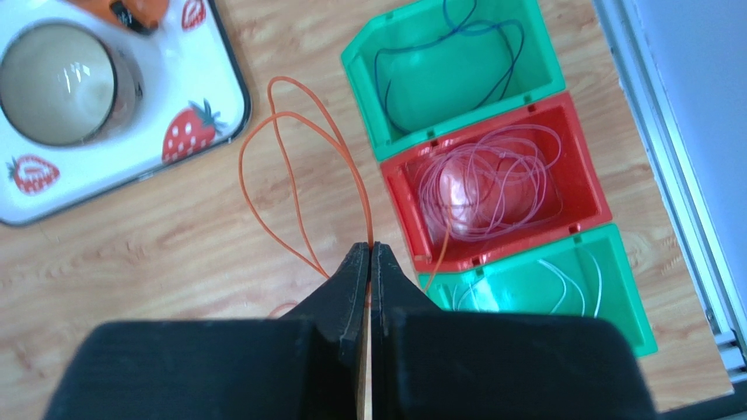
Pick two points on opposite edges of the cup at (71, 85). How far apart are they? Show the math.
Actual size ≈ 12.2 cm
Opposite edges: (71, 24), (71, 144)
Size in the image = 144 - 24 = 120 px
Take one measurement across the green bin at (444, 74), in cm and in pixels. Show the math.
Actual size ≈ 18.2 cm
Opposite edges: (356, 98), (544, 24)
Size in the image = √((544 - 356)² + (98 - 24)²) = 202 px
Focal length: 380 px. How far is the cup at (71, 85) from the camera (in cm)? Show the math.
Distance from the camera = focal length × actual size / size in the image = 380 × 12.2 / 120 = 38.6 cm
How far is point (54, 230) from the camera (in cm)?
46.3
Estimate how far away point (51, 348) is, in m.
0.47
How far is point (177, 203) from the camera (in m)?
0.45
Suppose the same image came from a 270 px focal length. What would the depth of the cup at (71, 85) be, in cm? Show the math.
Distance from the camera = focal length × actual size / size in the image = 270 × 12.2 / 120 = 27.4 cm
